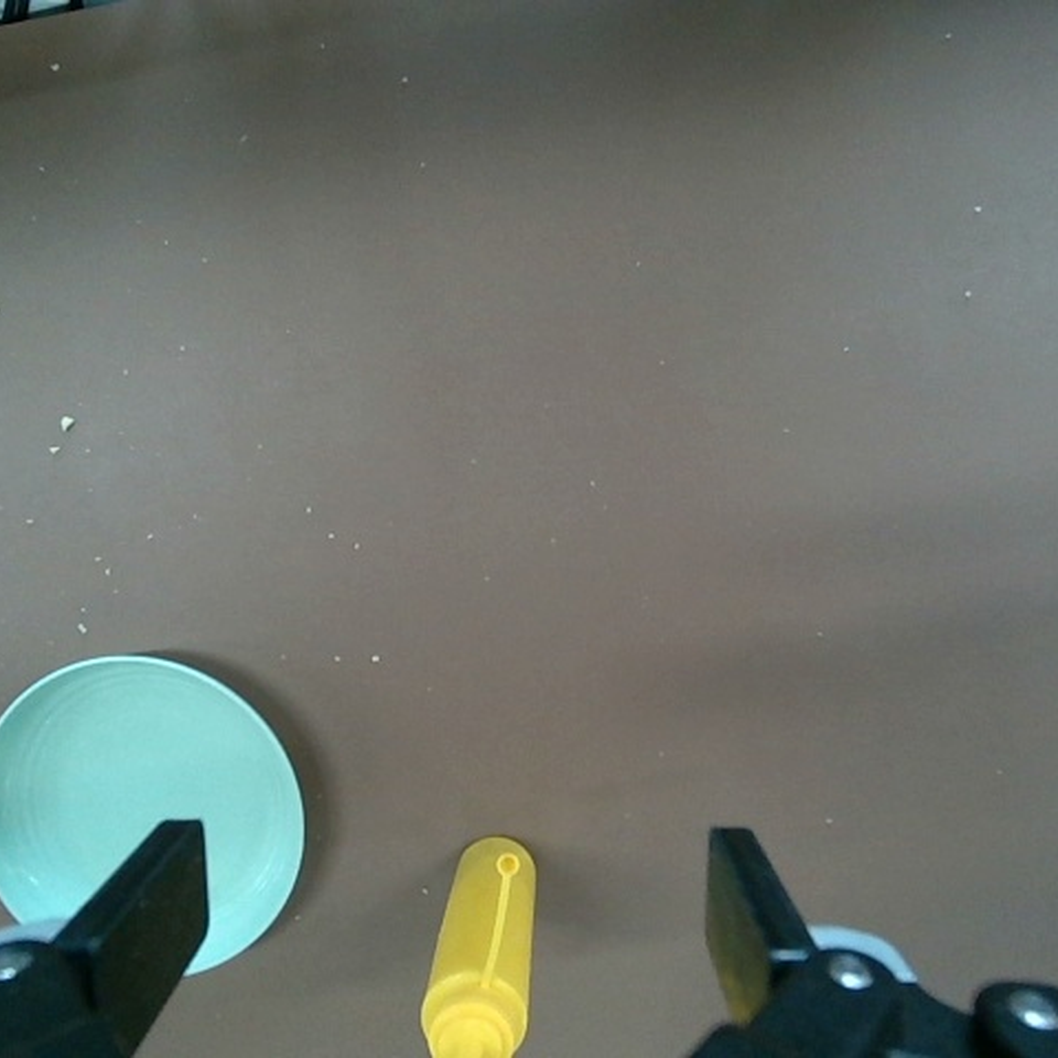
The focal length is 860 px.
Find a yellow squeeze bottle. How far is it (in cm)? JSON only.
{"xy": [479, 986], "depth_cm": 37.7}
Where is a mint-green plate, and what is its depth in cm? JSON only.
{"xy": [122, 743], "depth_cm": 50.9}
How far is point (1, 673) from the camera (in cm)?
51.6
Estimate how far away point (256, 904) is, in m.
0.51
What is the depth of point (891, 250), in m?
0.47
